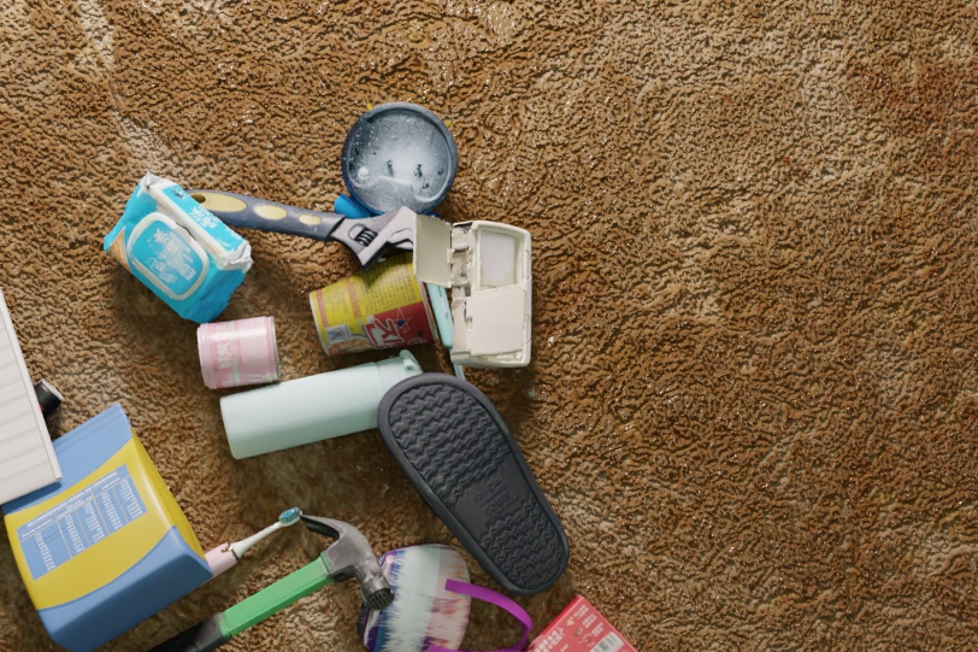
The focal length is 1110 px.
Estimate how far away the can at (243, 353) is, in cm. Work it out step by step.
Opposite edges: (199, 358), (277, 348)
Physical size across the view ≈ 7.9 cm
Size in pixels = √((277 − 199)² + (358 − 348)²) = 79 px
Depth = focal length × physical size ÷ size in pixels = 1110 × 7.9 ÷ 79 = 111.0 cm
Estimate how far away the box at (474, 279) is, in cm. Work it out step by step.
Opposite edges: (472, 220), (472, 367)
Physical size across the view ≈ 14.0 cm
Size in pixels = 367 − 220 = 147 px
Depth = focal length × physical size ÷ size in pixels = 1110 × 14.0 ÷ 147 = 105.7 cm
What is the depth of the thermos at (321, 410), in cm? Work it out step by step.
Opposite edges: (222, 422), (422, 371)
Physical size across the view ≈ 20.7 cm
Size in pixels = √((422 − 222)² + (422 − 371)²) = 206 px
Depth = focal length × physical size ÷ size in pixels = 1110 × 20.7 ÷ 206 = 111.5 cm
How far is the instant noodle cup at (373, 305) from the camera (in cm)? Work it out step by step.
Opposite edges: (316, 325), (427, 295)
Physical size across the view ≈ 11.5 cm
Size in pixels = √((427 − 316)² + (325 − 295)²) = 115 px
Depth = focal length × physical size ÷ size in pixels = 1110 × 11.5 ÷ 115 = 111.0 cm
